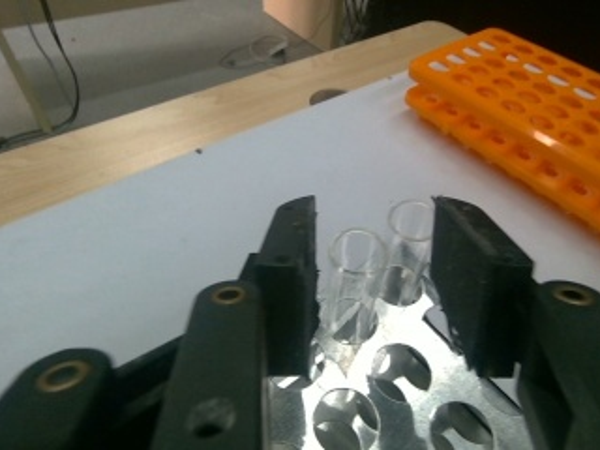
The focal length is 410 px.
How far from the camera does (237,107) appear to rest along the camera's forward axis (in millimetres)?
377

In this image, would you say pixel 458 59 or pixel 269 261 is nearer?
pixel 269 261

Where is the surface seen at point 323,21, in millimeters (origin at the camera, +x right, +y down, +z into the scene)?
(103, -871, 1734)

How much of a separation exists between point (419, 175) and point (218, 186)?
14.4 cm

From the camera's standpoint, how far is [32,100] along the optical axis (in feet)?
4.522

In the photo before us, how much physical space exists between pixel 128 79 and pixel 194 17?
2.082 feet

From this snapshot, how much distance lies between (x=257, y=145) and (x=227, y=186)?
4.9 cm

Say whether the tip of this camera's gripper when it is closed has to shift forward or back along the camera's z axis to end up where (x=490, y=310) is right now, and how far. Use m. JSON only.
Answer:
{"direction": "back", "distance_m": 0.034}

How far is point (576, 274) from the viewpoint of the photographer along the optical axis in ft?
0.783

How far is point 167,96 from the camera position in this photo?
159.1 cm

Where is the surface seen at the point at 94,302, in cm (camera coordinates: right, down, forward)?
(-10.6, 4.0, 22.0)

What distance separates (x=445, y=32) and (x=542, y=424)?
54.5cm

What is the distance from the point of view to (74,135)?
342 millimetres

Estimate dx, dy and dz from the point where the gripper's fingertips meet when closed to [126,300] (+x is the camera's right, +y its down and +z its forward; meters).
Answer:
(-0.109, 0.038, 0.110)

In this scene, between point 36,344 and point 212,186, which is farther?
point 212,186

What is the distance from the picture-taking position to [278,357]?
0.275ft

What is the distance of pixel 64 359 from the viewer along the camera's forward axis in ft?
0.208

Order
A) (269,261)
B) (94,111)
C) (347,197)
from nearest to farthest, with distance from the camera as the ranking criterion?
1. (269,261)
2. (347,197)
3. (94,111)

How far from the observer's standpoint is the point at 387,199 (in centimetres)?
27.8

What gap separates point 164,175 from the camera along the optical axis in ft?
0.936

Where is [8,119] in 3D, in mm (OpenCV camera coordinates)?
(-983, -359, 1456)

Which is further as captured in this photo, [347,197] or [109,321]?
[347,197]

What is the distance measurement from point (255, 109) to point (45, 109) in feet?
4.644

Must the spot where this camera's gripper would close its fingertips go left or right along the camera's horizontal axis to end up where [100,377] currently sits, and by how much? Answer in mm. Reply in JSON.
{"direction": "left", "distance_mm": 47}

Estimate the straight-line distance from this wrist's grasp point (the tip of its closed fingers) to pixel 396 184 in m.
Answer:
0.187

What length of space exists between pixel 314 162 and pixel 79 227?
0.157 m

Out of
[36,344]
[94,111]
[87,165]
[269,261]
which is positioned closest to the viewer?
[269,261]
